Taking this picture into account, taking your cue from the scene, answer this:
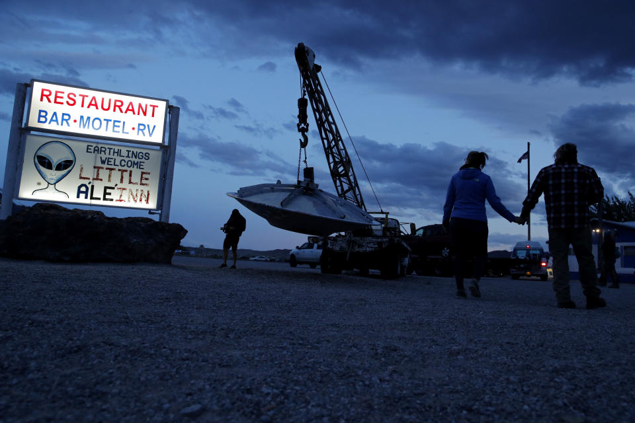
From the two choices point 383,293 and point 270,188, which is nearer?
point 383,293

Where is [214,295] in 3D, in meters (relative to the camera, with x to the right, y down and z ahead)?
(-1.16, 0.95, 4.98)

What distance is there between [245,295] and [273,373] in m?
3.04

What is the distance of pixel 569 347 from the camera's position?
116 inches

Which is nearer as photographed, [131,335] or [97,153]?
[131,335]

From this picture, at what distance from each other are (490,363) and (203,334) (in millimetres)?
1797

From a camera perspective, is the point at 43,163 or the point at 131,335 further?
the point at 43,163

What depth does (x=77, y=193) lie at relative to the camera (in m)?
11.5

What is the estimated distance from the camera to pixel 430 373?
2262 mm

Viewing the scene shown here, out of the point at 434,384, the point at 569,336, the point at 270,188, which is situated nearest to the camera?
the point at 434,384

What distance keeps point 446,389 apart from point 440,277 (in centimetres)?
1673

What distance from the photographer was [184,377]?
6.75 ft

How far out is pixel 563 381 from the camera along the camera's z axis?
2170 mm

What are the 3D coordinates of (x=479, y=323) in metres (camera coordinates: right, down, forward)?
(1.37, 0.95, 3.75)

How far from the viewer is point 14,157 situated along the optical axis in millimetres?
11062

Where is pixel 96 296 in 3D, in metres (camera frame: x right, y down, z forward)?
(-2.17, 0.83, 4.35)

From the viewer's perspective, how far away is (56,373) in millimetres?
2014

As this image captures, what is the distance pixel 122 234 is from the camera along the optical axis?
31.1ft

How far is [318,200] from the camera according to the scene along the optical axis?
9664 mm

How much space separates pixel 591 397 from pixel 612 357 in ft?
3.19

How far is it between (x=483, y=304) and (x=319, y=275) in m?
5.96

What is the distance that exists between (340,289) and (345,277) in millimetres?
3987

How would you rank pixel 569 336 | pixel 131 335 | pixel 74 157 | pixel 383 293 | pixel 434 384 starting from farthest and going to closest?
1. pixel 74 157
2. pixel 383 293
3. pixel 569 336
4. pixel 131 335
5. pixel 434 384
